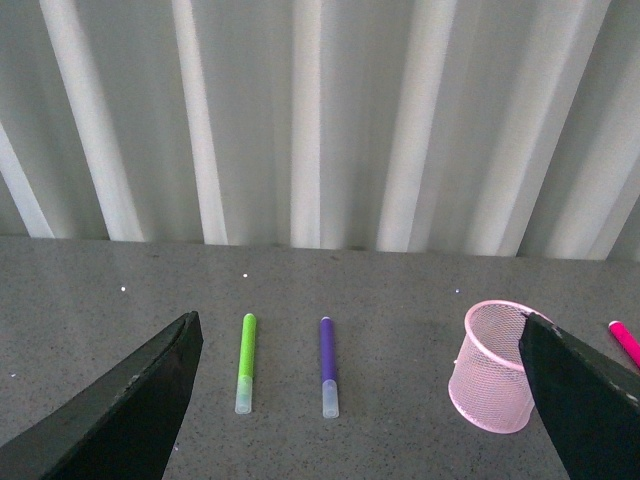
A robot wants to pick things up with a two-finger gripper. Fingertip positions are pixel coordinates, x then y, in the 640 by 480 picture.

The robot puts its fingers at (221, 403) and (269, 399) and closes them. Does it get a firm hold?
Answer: No

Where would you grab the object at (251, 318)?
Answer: [[231, 360], [263, 359]]

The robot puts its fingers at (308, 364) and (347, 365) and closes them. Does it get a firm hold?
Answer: Yes

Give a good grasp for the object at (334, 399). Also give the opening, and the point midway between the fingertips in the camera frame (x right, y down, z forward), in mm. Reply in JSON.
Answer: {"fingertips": [[311, 361], [343, 362]], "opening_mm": 35, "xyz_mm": [9, 132, 452]}

